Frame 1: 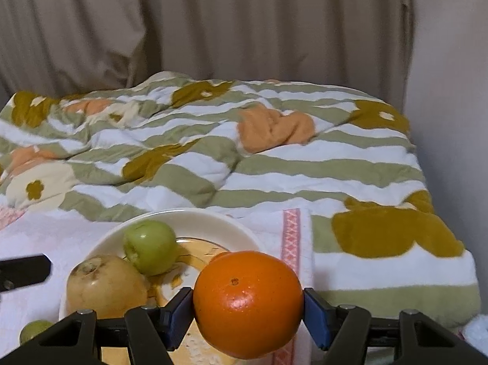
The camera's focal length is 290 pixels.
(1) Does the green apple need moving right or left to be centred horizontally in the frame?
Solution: Right
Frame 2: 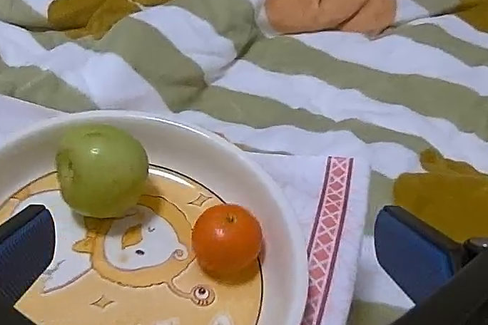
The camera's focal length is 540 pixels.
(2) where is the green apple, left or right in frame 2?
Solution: Left
